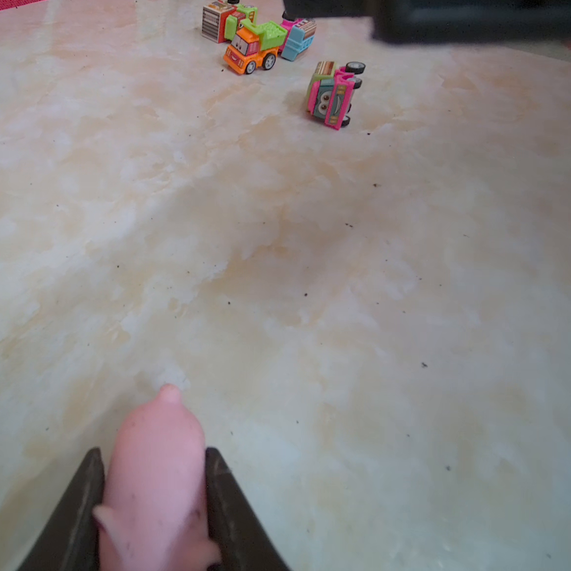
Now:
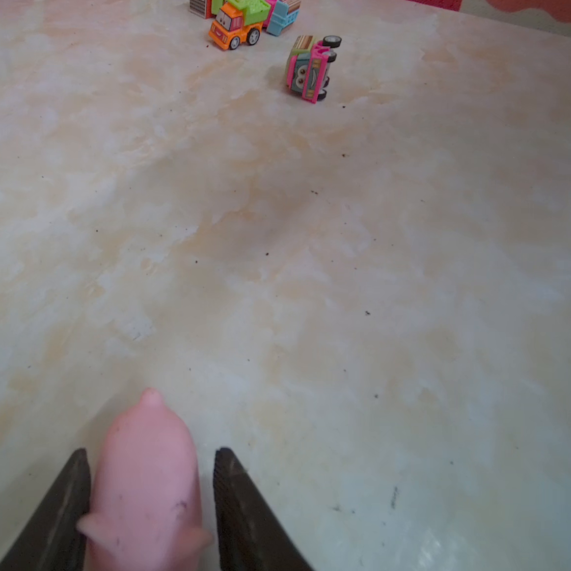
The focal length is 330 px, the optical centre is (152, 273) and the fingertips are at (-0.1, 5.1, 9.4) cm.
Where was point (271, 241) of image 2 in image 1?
[309, 280]
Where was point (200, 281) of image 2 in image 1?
[235, 325]
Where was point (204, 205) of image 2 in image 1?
[233, 239]
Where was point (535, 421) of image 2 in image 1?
out of view
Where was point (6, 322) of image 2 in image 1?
[20, 373]
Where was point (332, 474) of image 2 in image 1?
[409, 570]
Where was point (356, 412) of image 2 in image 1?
[428, 488]
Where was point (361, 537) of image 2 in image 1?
out of view
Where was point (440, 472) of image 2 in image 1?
[534, 565]
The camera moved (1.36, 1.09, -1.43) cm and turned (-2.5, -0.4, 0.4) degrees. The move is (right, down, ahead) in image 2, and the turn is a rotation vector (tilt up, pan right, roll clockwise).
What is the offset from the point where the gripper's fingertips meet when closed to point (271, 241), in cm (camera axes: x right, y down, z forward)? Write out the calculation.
Same point in image 1: (309, 280)
Lens distortion: small
Corrected for the turn = (309, 280) rotated by (2.5, 0.4, -0.4) degrees = (312, 264)
Disparity in x = 312 - 271 = 41 px
Pixels from centre = 312 - 152 = 160 px
Depth = (focal length · move right - pixels from centre · move ahead) / disparity = (330 · 1.36 - 160 · (-1.43)) / 41 = (448.8 - (-228.8)) / 41 = 677.6 / 41 = 16.5 cm
Right of the camera = (x - centre x) · depth / focal length = (271 - 152) · 16.5 / 330 = 6.0 cm
Down from the camera = (y - centre y) · depth / focal length = (241 - 273) · 16.5 / 330 = -1.6 cm
From the fingertips = (right, down, depth) - fingertips = (6.0, -1.6, 16.5) - (-0.1, 5.1, 9.4) = (6.1, -6.7, 7.1) cm
Is that point where the fingertips would close? no
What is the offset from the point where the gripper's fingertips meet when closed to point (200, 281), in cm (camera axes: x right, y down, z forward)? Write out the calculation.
Same point in image 1: (235, 325)
Lens distortion: small
Corrected for the turn = (235, 325) rotated by (2.5, 0.4, -0.4) degrees = (237, 310)
Disparity in x = 237 - 200 = 37 px
Pixels from centre = 237 - 152 = 85 px
Depth = (focal length · move right - pixels from centre · move ahead) / disparity = (330 · 1.36 - 85 · (-1.43)) / 37 = (448.8 - (-121.55)) / 37 = 570.35 / 37 = 15.4 cm
Right of the camera = (x - centre x) · depth / focal length = (200 - 152) · 15.4 / 330 = 2.2 cm
Down from the camera = (y - centre y) · depth / focal length = (281 - 273) · 15.4 / 330 = 0.4 cm
From the fingertips = (right, down, depth) - fingertips = (2.2, 0.4, 15.4) - (-0.1, 5.1, 9.4) = (2.3, -4.7, 6.0) cm
Is that point where the fingertips would close? no
